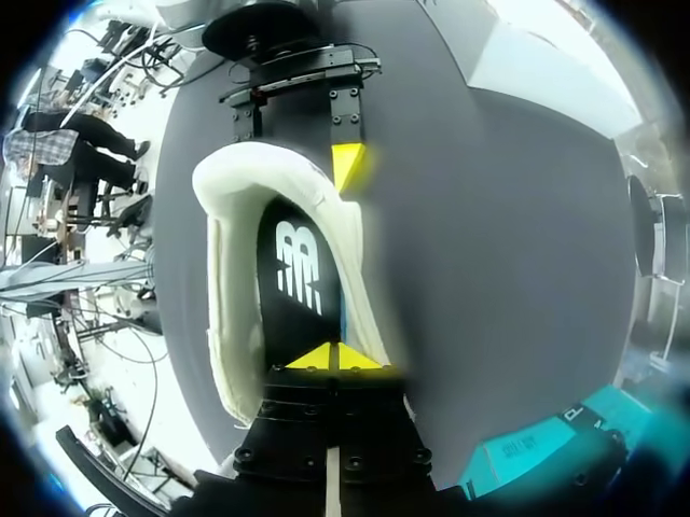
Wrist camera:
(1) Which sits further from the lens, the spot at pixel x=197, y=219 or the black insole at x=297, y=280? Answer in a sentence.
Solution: Given the black insole at x=297, y=280 and the spot at pixel x=197, y=219, the farther one from the lens is the spot at pixel x=197, y=219.
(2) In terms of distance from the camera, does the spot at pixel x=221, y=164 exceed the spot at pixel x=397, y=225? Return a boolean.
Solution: False
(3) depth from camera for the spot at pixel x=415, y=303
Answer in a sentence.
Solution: In camera coordinates, the spot at pixel x=415, y=303 has a depth of 6.7 inches.
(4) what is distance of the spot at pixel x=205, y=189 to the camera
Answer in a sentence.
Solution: The scene depth at the spot at pixel x=205, y=189 is 2.8 inches.
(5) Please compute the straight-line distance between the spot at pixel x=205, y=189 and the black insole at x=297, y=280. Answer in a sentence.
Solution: The Euclidean distance from the spot at pixel x=205, y=189 to the black insole at x=297, y=280 measures 3.3 inches.
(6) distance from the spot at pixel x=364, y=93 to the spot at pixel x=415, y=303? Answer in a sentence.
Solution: The spot at pixel x=364, y=93 and the spot at pixel x=415, y=303 are 7.6 inches apart.
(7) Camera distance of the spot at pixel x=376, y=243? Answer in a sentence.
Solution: Measured from the camera, the spot at pixel x=376, y=243 is 6.8 inches away.
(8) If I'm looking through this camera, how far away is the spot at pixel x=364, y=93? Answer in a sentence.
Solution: From the lens, the spot at pixel x=364, y=93 is about 6.6 inches away.
